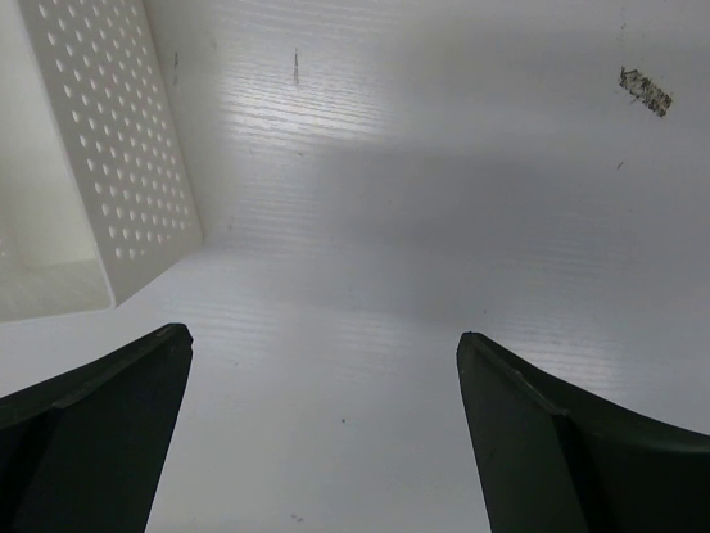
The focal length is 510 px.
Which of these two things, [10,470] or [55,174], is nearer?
[10,470]

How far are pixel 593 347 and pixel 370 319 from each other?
132mm

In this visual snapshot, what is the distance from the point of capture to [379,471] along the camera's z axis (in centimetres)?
33.3

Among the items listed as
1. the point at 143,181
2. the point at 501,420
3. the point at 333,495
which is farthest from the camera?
the point at 333,495

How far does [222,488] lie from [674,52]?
372 mm

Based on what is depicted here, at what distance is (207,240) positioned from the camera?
0.292 meters

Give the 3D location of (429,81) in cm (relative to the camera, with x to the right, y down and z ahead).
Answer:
(3.8, -9.3, 25.9)

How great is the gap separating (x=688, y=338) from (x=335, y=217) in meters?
0.214

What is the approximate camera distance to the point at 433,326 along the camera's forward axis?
0.981 feet

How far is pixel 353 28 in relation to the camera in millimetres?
254

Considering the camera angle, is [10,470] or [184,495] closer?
[10,470]

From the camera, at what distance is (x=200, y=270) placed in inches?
11.74

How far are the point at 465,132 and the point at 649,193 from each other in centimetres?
10.2

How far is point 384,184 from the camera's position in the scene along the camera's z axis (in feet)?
0.905

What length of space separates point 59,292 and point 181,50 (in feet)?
0.450

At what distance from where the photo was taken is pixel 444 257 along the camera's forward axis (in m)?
0.286

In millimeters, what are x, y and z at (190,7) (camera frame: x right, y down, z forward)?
(-83, -131, 255)

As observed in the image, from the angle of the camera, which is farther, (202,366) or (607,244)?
(202,366)

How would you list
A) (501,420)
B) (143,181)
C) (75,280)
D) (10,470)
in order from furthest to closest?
(75,280) → (143,181) → (501,420) → (10,470)

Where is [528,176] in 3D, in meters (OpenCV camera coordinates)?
(0.091, -0.047, 0.269)

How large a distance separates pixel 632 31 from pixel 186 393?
0.322 m

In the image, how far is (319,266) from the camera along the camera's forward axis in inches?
11.51

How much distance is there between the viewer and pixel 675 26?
244 mm
